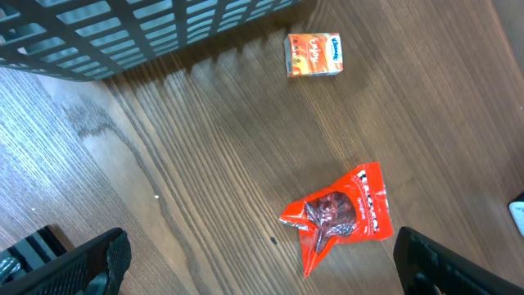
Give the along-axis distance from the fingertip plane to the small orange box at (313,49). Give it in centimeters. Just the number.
29.7
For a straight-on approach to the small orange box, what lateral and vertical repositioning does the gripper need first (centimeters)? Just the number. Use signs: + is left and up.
(-6.7, 3.5)
